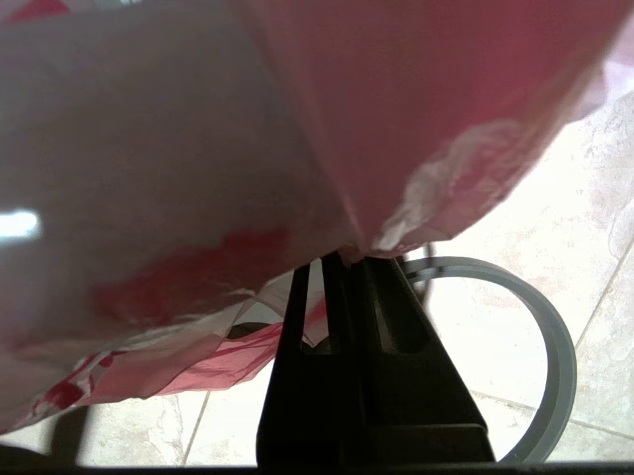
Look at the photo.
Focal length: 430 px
| the spot at pixel 51,452 camera range | 352 mm |
| depth at the spot at pixel 570,277 | 375 mm |
| depth of the spot at pixel 529,444 | 403 mm |
